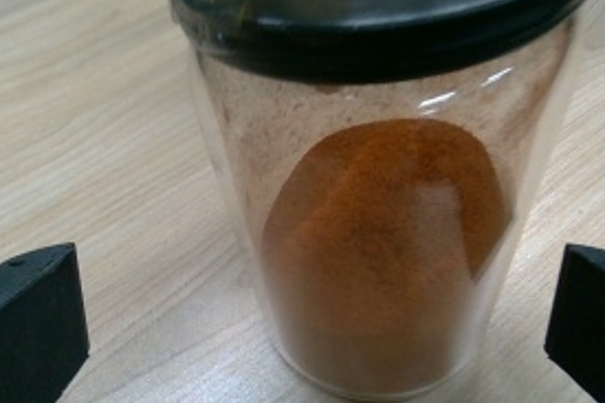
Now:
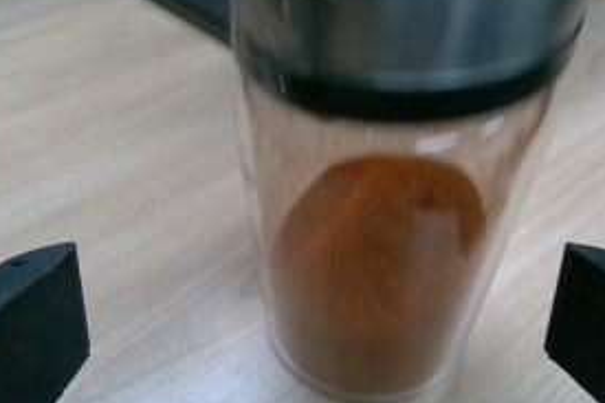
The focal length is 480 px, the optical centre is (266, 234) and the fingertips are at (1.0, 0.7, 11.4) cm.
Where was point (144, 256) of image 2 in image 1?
[135, 248]
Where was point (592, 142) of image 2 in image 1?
out of view
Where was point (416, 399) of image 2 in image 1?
[431, 396]
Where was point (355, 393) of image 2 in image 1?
[361, 392]
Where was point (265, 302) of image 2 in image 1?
[257, 296]
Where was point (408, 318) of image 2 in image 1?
[413, 309]
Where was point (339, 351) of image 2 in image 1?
[340, 349]
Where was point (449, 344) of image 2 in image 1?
[463, 336]
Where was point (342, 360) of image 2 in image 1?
[343, 358]
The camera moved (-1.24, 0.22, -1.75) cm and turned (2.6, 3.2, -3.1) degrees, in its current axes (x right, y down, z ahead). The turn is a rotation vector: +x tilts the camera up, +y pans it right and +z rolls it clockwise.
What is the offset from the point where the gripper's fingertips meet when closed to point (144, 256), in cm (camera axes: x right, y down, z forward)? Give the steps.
Match in image 1: (135, 248)
Lens distortion: small
Corrected for the turn = (135, 248) rotated by (-2.6, -3.2, 3.1) degrees = (104, 262)
Shift in x = 104 - 144 = -40 px
Pixels from centre = 104 - 266 = -162 px
Depth = (focal length * move right - pixels from centre * move ahead) / shift = (480 * (-1.24) - (-162) * (-1.75)) / (-40) = (-595.2 - 283.5) / (-40) = -878.7 / (-40) = 22.0 cm
Right of the camera = (x - centre x) * depth / focal length = (144 - 266) * 22.0 / 480 = -5.6 cm
Down from the camera = (y - centre y) * depth / focal length = (256 - 234) * 22.0 / 480 = 1.0 cm
Offset = (right, down, depth) - fingertips = (-5.6, 1.0, 22.0) - (1.0, 0.7, 11.4) = (-6.6, 0.3, 10.6) cm
Between the fingers? no
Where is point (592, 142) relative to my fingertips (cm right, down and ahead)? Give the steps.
Match in image 1: out of view, so can't triangulate
Estimated depth: about 26.4 cm
Right of the camera: about 18.2 cm
Down from the camera: about -5.1 cm
Offset = (right, down, depth) - fingertips = (18.2, -5.1, 26.4) - (1.0, 0.7, 11.4) = (17.2, -5.8, 15.0) cm
Between the fingers? no
